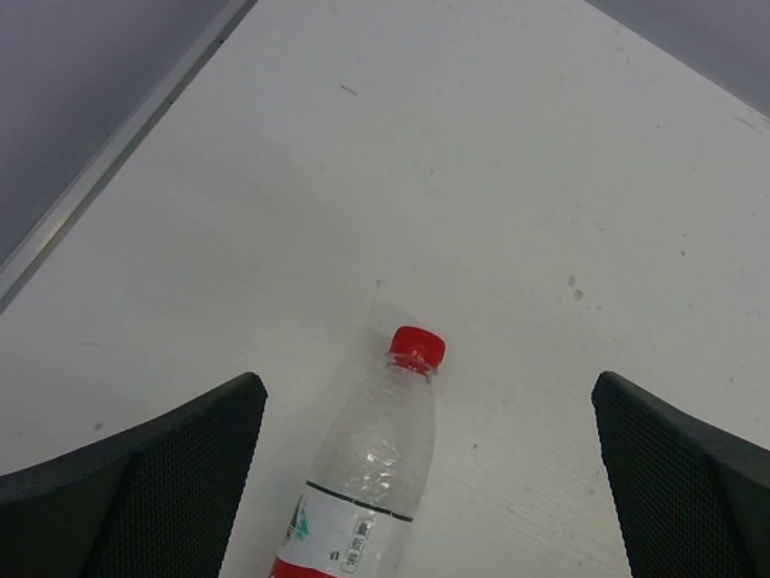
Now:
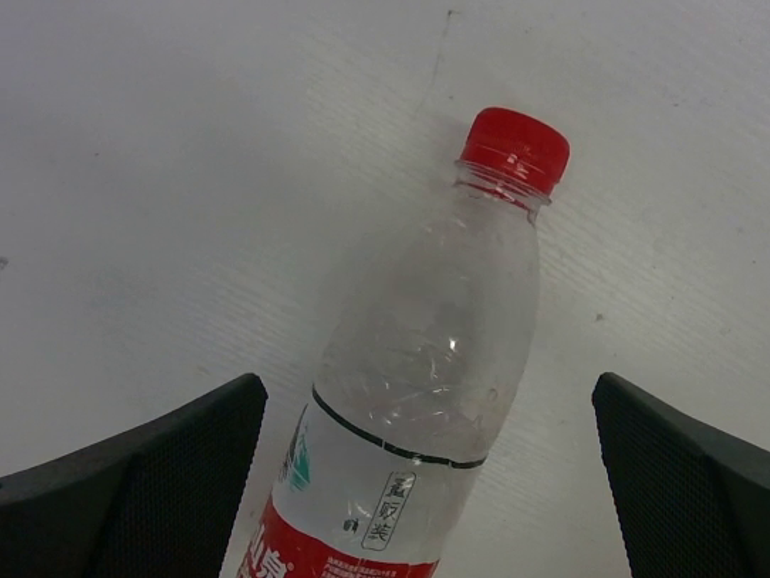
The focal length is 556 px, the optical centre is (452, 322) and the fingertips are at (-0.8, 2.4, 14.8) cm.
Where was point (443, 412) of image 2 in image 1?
[388, 482]
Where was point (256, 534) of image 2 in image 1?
out of view
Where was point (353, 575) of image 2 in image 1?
out of view
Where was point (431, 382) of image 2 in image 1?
[380, 465]
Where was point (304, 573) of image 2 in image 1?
out of view
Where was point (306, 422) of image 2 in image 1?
[304, 501]
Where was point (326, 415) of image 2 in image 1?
[317, 491]
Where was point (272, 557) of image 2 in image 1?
out of view
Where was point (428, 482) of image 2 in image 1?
[380, 525]
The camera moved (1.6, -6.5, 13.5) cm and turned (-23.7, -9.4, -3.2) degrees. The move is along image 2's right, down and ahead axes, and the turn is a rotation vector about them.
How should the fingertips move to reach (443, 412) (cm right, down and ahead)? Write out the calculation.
In image 1: (388, 482)
Lens distortion: small
Corrected for the turn = (388, 482) rotated by (23.7, 9.4, 3.2) degrees = (479, 246)
Parallax in y = 246 - 412 = -166 px
Pixels from centre = 246 - 322 = -76 px
Depth = (focal length * move down - pixels from centre * move ahead) / parallax = (556 * (-6.5) - (-76) * 13.5) / (-166) = (-3614 - (-1026)) / (-166) = -2588 / (-166) = 15.6 cm
Right of the camera = (x - centre x) * depth / focal length = (443 - 452) * 15.6 / 556 = -0.3 cm
Down from the camera = (y - centre y) * depth / focal length = (412 - 322) * 15.6 / 556 = 2.5 cm
Offset = (right, down, depth) - fingertips = (-0.3, 2.5, 15.6) - (-0.8, 2.4, 14.8) = (0.5, 0.1, 0.8) cm
Is that point where the fingertips would close? yes
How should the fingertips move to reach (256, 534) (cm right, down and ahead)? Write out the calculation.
In image 1: out of view, so can't triangulate
Estimated depth: about 17.8 cm
Right of the camera = (x - centre x) * depth / focal length = (256 - 452) * 17.8 / 556 = -6.3 cm
Down from the camera = (y - centre y) * depth / focal length = (534 - 322) * 17.8 / 556 = 6.8 cm
Offset = (right, down, depth) - fingertips = (-6.3, 6.8, 17.8) - (-0.8, 2.4, 14.8) = (-5.5, 4.4, 3.0) cm
Is that point where the fingertips would close? no
